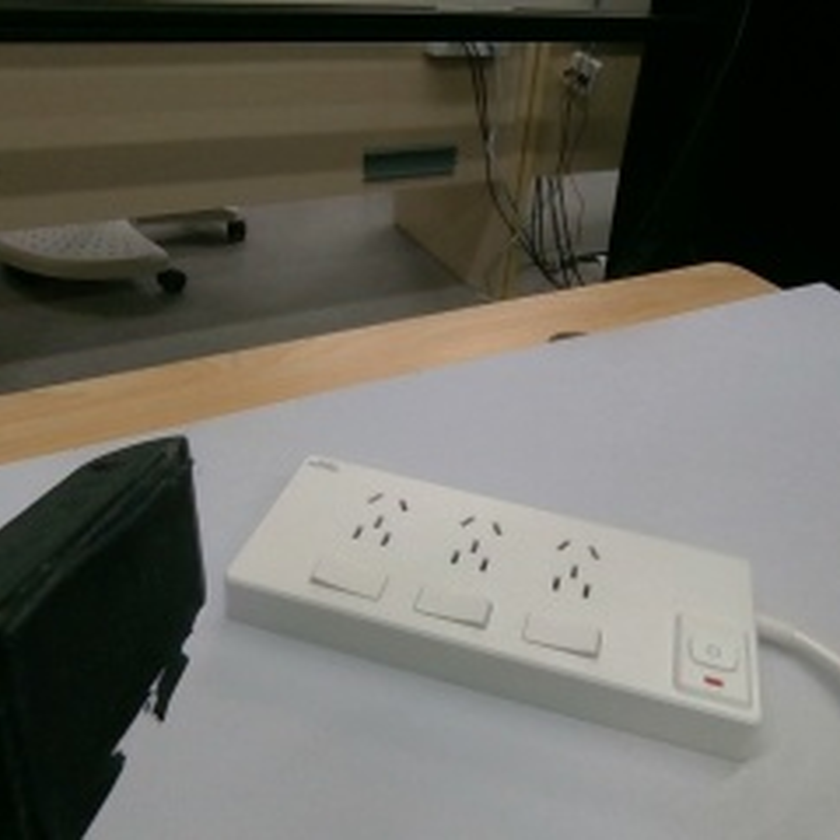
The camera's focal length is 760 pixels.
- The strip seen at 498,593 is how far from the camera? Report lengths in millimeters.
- 312 millimeters
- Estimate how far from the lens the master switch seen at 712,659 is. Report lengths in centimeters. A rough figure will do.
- 29 centimeters
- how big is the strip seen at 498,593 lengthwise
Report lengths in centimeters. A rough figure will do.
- 21 centimeters
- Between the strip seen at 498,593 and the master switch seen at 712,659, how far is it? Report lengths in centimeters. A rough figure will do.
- 9 centimeters
